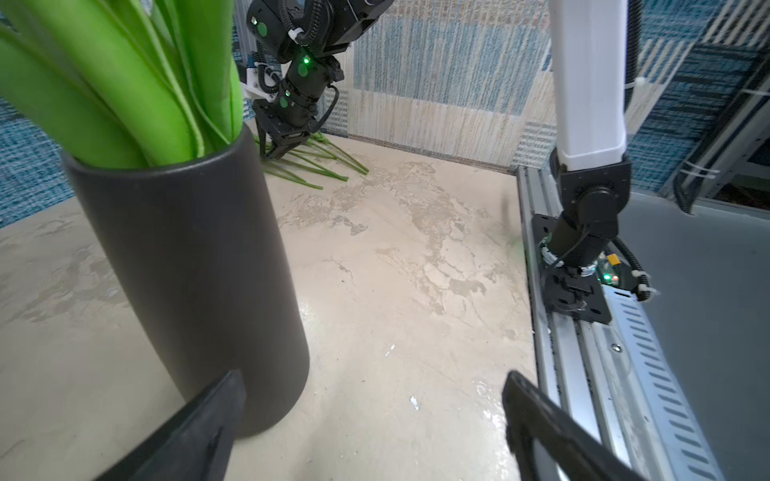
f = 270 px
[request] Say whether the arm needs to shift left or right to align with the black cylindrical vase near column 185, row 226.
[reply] left
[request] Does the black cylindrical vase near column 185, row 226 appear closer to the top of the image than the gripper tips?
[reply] yes
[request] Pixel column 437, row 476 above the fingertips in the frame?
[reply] no
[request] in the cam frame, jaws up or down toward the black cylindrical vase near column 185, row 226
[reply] up
